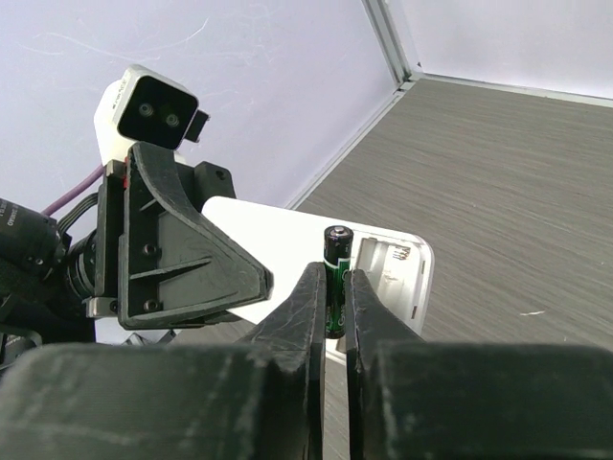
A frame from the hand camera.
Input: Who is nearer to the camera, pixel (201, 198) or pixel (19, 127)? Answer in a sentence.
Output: Pixel (201, 198) and pixel (19, 127) differ in depth, and the closer of them is pixel (201, 198).
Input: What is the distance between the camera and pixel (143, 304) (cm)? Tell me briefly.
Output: Looking through the camera, pixel (143, 304) is about 21.3 cm away.
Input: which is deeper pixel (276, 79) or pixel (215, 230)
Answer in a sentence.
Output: Between pixel (276, 79) and pixel (215, 230), the object deeper in the scene is pixel (276, 79).
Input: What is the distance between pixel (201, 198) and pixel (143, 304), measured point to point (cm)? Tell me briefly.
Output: As the crow flies, pixel (201, 198) to pixel (143, 304) is 7.6 cm.
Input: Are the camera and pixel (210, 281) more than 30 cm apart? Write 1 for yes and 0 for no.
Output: 0
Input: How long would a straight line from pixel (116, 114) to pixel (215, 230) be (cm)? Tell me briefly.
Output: Pixel (116, 114) and pixel (215, 230) sit about 10.9 cm from each other.
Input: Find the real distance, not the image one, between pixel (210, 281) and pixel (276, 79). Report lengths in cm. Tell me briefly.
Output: As the crow flies, pixel (210, 281) to pixel (276, 79) is 59.6 cm.
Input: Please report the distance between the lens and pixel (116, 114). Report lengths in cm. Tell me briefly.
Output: The image puts pixel (116, 114) at a depth of 25.5 cm.
